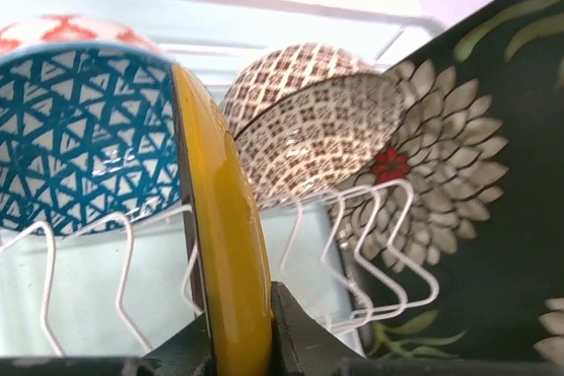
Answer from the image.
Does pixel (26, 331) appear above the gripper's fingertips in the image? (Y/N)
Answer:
N
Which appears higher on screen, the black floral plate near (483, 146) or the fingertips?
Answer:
the black floral plate near (483, 146)
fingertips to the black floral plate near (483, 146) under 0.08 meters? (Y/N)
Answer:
N
